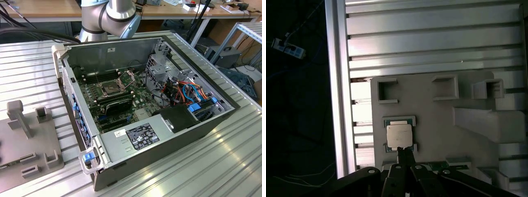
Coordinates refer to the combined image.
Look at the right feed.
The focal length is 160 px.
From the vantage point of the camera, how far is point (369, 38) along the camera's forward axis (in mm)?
295

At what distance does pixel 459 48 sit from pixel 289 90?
121.5cm

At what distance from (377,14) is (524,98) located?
0.30 m

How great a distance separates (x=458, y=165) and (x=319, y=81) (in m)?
1.11

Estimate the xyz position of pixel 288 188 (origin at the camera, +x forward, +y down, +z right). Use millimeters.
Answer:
(1160, 628, -777)

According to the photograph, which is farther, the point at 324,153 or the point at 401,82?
the point at 324,153

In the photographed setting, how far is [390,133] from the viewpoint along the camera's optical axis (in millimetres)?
271

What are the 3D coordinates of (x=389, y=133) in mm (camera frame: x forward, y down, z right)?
(271, 53, -11)

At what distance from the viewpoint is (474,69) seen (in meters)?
0.29

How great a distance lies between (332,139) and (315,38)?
0.73 meters

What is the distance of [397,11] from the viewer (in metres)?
0.29

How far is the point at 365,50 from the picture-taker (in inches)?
11.61

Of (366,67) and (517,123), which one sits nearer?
(517,123)

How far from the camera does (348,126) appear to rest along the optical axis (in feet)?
0.97

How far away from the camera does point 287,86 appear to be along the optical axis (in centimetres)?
113.7

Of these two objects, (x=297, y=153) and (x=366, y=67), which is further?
(x=297, y=153)

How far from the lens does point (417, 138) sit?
0.28m
